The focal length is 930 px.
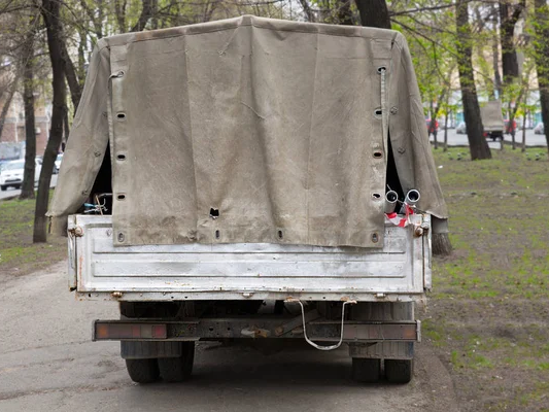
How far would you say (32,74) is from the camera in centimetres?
2733

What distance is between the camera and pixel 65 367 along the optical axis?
8.55 meters

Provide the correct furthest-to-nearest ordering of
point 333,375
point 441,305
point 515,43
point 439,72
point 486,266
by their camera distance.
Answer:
point 515,43
point 439,72
point 486,266
point 441,305
point 333,375

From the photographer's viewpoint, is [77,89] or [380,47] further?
[77,89]

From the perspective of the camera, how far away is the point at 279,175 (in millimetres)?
6692

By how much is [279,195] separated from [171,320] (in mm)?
1255

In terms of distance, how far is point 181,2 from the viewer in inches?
772

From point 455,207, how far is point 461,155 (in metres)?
22.5

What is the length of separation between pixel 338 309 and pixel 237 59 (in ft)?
6.59

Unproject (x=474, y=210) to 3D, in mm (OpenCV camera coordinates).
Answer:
(4395, 102, 20589)

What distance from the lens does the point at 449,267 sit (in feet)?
44.4

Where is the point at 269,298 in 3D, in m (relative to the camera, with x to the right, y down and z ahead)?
(-0.04, 0.64, 6.50)

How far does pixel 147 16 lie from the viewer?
19655mm

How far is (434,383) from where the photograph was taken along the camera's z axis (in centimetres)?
760

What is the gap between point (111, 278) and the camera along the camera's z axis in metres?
6.61

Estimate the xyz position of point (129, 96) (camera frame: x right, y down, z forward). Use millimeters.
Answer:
(-1068, -807, 6854)

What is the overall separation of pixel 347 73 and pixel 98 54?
6.10 ft

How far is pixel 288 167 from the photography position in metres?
6.72

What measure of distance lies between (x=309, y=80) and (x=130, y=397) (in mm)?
2836

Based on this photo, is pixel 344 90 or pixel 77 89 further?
pixel 77 89

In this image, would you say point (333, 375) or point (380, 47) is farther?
point (333, 375)

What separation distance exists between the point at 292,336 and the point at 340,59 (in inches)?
81.1

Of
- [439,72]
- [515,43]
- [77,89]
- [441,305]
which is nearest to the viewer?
[441,305]
